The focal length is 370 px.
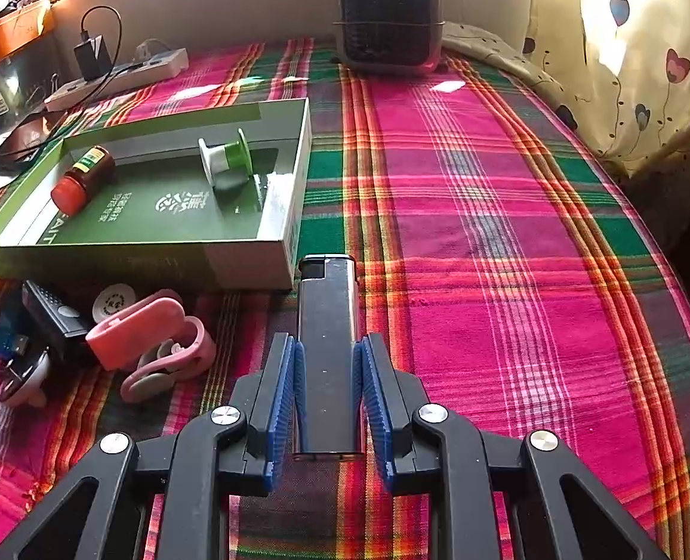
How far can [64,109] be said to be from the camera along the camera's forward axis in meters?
0.41

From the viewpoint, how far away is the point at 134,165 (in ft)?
0.87

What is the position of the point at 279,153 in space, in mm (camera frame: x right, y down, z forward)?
(-48, -94, 258)

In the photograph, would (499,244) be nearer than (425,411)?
No

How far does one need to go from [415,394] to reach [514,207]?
175 millimetres

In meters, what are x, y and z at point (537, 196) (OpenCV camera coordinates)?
(0.134, -0.055, 0.224)

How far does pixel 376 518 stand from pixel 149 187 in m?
0.26

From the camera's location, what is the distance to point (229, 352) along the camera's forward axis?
0.529ft

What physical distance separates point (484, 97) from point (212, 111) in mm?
270

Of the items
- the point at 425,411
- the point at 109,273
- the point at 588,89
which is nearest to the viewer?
the point at 425,411

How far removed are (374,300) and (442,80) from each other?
0.31 meters

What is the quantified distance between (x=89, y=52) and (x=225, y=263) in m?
0.51

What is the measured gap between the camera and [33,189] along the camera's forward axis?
0.22 meters

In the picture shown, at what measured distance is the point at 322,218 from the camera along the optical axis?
21.4cm

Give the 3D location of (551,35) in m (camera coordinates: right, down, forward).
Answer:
(0.329, -0.366, 0.406)

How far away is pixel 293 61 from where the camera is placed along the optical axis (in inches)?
16.18

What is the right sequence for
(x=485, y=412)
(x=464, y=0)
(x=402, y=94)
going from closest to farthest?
(x=485, y=412) → (x=402, y=94) → (x=464, y=0)

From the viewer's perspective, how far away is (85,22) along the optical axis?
17.45 inches

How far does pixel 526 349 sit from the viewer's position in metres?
0.16

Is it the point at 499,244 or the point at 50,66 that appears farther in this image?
the point at 50,66

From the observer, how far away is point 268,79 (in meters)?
0.36

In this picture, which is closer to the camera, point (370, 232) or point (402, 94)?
point (370, 232)

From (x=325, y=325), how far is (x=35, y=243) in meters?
0.25
